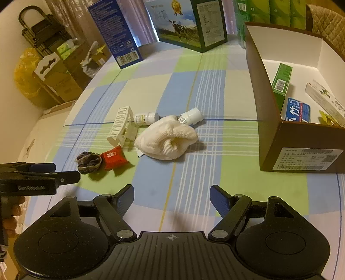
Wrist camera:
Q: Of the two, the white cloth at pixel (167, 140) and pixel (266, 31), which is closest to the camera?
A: the white cloth at pixel (167, 140)
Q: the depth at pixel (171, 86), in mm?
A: 387 mm
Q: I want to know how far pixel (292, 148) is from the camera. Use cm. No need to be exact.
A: 15 cm
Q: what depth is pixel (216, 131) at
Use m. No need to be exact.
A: 0.28 m
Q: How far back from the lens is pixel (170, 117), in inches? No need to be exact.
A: 11 in
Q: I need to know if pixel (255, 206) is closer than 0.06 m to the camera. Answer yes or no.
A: no
